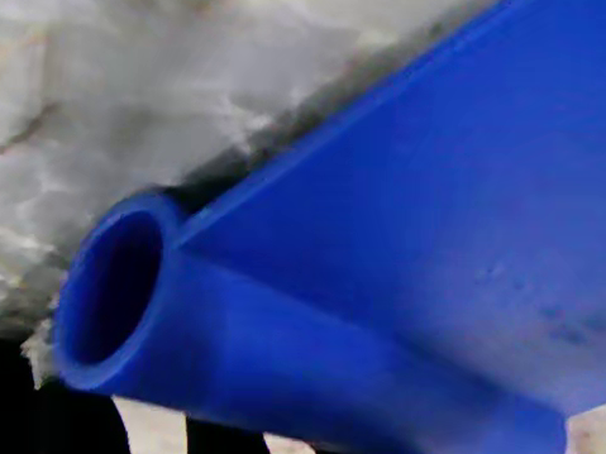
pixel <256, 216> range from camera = 2.8 inches
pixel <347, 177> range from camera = 2.7 inches
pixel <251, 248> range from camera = 3.0 inches
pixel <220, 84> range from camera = 3.0 inches
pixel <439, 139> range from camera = 2.6 inches
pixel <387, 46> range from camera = 2.7 inches
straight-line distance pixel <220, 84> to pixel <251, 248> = 0.7 inches
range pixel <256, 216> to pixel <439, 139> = 0.8 inches
